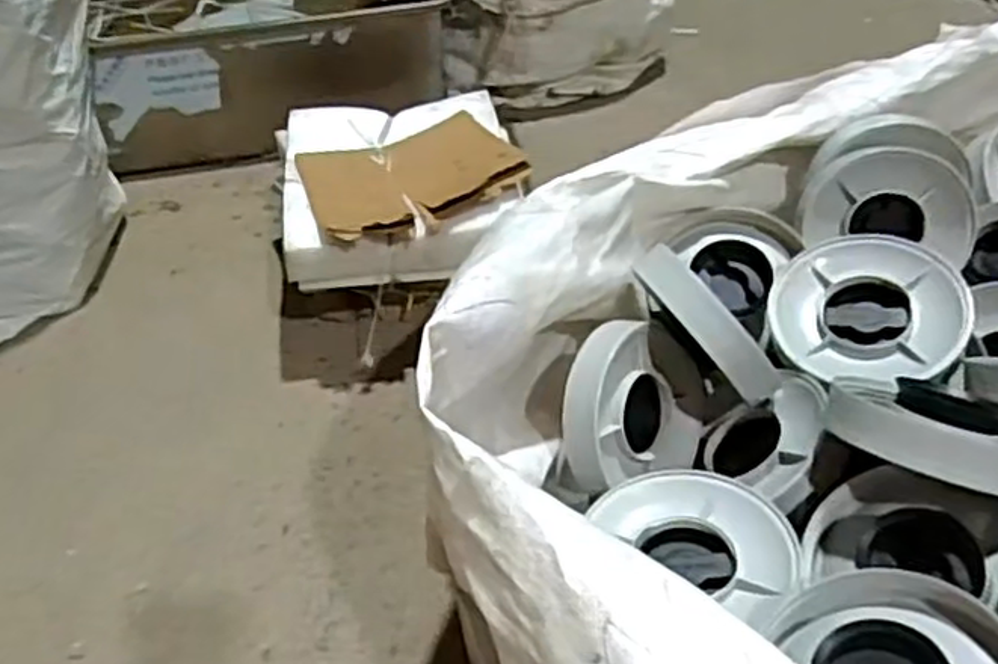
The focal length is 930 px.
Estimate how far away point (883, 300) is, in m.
0.797
